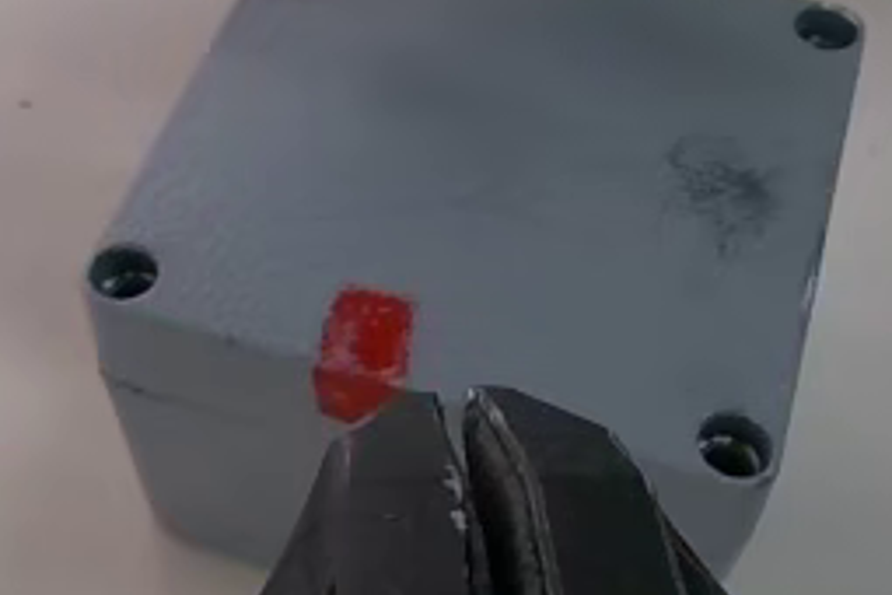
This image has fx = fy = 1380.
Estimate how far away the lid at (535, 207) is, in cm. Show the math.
Actual size ≈ 7.7 cm
Edges: (165, 132), (816, 264)
Size in pixels = √((816 - 165)² + (264 - 132)²) = 664 px
Depth = focal length × actual size / size in pixels = 1380 × 7.7 / 664 = 16.0 cm
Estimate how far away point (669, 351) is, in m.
0.15
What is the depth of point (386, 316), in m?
0.15
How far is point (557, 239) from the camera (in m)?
0.15
